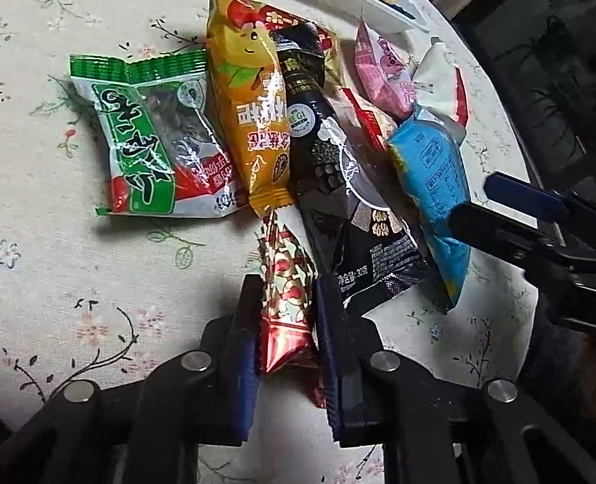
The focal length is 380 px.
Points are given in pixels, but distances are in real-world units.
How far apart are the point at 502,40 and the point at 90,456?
325.8 cm

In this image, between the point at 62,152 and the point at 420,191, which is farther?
the point at 420,191

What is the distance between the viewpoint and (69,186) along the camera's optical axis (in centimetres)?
12.4

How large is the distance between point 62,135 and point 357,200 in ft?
0.42

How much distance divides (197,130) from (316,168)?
54 millimetres

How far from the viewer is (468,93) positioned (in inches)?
16.21

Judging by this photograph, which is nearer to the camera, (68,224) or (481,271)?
(68,224)

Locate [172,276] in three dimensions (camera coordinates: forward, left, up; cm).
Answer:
(13.7, 4.6, -1.4)

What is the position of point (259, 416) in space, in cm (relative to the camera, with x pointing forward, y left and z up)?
(12.9, 1.3, -6.4)

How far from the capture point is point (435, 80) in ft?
0.96

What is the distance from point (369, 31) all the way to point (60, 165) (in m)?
0.23

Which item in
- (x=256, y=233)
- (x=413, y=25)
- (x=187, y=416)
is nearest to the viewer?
(x=187, y=416)

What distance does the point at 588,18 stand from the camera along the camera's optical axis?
188.6cm

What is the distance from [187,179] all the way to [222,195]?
0.60 inches

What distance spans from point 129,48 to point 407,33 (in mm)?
334

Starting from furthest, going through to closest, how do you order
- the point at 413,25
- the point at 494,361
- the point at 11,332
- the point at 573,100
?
the point at 573,100 > the point at 413,25 > the point at 494,361 > the point at 11,332

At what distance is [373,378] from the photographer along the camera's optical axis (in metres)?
0.08

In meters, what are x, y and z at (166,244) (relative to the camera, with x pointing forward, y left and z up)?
(0.140, 0.050, -0.002)

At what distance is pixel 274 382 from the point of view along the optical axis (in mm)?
139

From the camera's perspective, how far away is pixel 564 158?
7.363ft

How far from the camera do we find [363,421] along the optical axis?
0.234ft

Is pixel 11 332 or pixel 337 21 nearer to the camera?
pixel 11 332

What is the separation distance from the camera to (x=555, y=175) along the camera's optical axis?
6.752 feet
